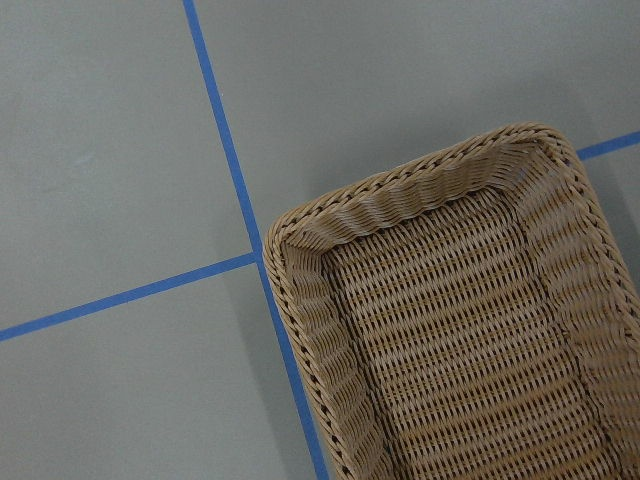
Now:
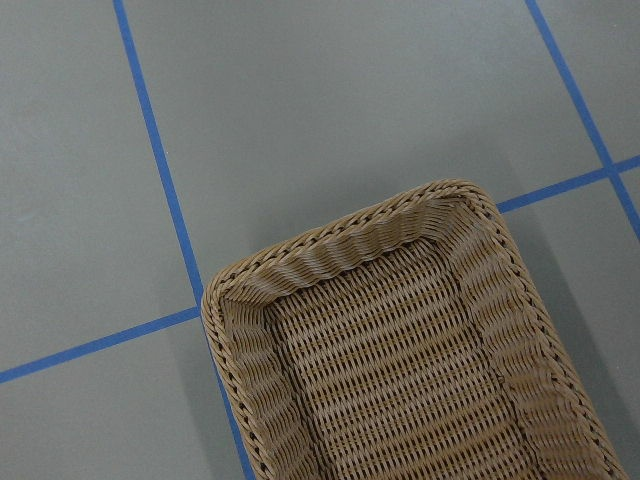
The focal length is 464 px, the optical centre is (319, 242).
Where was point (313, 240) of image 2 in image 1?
[378, 185]
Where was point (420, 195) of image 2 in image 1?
[494, 139]
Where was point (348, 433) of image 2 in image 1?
[405, 381]
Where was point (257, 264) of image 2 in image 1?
[319, 209]
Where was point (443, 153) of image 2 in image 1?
[513, 97]
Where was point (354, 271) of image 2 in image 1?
[415, 220]
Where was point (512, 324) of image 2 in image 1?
[584, 277]
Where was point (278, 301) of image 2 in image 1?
[336, 249]
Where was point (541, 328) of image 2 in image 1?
[618, 281]
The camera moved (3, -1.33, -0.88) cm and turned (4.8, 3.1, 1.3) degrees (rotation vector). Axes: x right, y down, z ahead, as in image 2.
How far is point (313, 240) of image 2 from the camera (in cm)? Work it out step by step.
Match in image 1: (378, 185)
Lens distortion: small
Corrected for the turn = (378, 185) rotated by (-4.8, -3.1, -1.3) degrees = (351, 223)
Parallax in x = 351 − 313 = 38 px
Pixels from centre = 351 − 319 = 32 px
Depth = (focal length × move right − pixels from centre × move ahead) / parallax = (464 × 3 − 32 × (-0.88)) / 38 = (1392 − (-28.16)) / 38 = 1420.16 / 38 = 37.4 cm
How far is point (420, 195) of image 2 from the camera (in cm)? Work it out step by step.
Match in image 1: (494, 139)
Lens distortion: small
Corrected for the turn = (494, 139) rotated by (-4.8, -3.1, -1.3) degrees = (462, 177)
Parallax in x = 462 − 420 = 42 px
Pixels from centre = 462 − 319 = 143 px
Depth = (focal length × move right − pixels from centre × move ahead) / parallax = (464 × 3 − 143 × (-0.88)) / 42 = (1392 − (-125.84)) / 42 = 1517.84 / 42 = 36.1 cm
